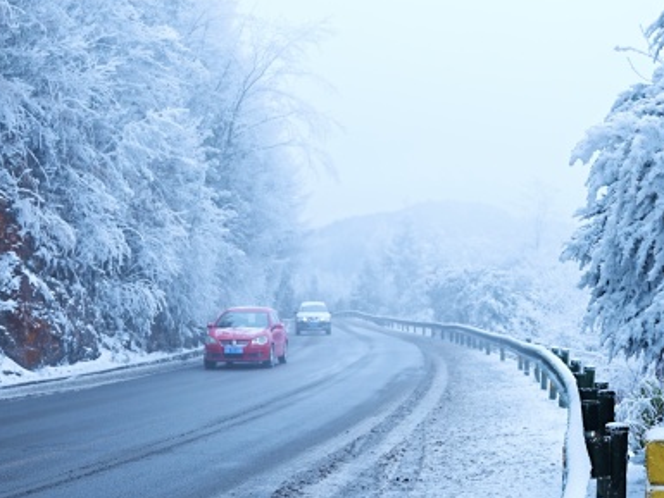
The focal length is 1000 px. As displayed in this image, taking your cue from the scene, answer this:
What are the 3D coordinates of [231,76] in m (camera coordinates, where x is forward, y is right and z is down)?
(43.29, -4.24, -7.36)

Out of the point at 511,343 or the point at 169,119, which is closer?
the point at 511,343

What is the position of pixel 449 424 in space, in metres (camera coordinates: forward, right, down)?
(13.30, 1.56, 2.35)

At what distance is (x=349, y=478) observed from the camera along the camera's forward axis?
9426 mm

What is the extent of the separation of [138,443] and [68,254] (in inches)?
618

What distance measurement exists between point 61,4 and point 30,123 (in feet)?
9.86

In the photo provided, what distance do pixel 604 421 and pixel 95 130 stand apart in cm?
2272

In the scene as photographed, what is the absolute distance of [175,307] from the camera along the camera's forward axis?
34493 mm

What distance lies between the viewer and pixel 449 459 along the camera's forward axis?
34.3 feet

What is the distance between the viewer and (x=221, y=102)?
4205cm

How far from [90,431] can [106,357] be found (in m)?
14.9

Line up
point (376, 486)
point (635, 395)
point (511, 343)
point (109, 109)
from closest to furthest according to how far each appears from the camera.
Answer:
point (376, 486), point (635, 395), point (511, 343), point (109, 109)

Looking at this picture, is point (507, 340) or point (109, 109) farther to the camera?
point (109, 109)

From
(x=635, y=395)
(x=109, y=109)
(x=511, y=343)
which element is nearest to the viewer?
(x=635, y=395)

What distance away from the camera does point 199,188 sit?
33.8 meters

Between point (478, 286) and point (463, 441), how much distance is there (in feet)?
177

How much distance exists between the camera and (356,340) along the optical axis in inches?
1682

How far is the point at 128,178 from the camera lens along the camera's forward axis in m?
29.3

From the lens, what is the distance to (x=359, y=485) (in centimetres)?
909

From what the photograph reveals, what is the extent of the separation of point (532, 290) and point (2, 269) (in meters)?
49.3

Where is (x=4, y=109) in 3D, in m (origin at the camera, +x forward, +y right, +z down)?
(22.76, -7.17, -3.07)

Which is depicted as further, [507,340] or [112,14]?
[112,14]

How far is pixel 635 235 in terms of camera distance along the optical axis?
6.23 m
